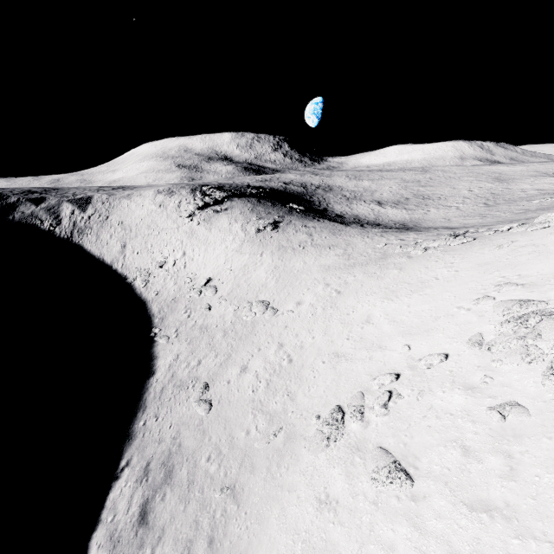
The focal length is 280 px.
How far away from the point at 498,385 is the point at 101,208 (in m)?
56.0

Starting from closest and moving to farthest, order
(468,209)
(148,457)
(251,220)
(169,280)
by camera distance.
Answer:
(148,457) < (169,280) < (251,220) < (468,209)

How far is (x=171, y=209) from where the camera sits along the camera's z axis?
47.5 m

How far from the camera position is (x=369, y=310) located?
774 inches

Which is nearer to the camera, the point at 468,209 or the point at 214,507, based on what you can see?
the point at 214,507

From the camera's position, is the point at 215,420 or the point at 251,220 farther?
the point at 251,220

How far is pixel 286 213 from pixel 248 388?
34605 mm

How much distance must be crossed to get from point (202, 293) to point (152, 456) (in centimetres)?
2044

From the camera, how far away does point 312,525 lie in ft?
29.9

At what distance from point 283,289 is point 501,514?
78.0 feet

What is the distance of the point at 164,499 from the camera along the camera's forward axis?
12914mm

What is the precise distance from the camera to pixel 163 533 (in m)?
11.4

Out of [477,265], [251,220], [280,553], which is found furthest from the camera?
[251,220]

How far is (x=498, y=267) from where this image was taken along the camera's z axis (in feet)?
51.8

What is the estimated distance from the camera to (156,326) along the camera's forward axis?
1219 inches

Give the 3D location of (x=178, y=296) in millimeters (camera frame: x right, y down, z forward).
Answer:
(-12514, 2481, 35281)

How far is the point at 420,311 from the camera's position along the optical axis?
54.2 ft

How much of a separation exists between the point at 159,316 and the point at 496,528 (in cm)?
3230

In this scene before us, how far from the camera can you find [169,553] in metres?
10.5

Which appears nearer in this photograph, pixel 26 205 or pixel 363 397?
pixel 363 397

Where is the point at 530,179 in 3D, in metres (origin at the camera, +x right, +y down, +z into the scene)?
(53.42, -20.54, 58.44)

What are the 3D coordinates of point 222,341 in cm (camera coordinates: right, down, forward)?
(-498, 593, 2548)

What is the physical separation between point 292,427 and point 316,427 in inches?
56.1
